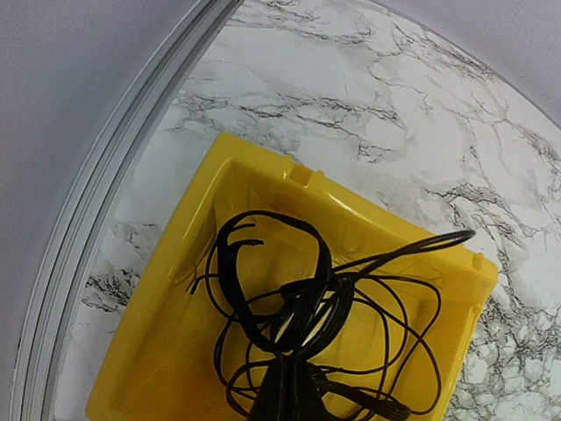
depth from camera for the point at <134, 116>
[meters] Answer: 0.216
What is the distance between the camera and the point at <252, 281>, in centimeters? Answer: 16.8
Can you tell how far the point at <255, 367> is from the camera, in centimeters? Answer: 15.5
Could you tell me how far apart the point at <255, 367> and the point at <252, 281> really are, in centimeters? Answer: 5.1
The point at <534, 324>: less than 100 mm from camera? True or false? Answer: False.
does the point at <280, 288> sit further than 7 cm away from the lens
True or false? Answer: True.
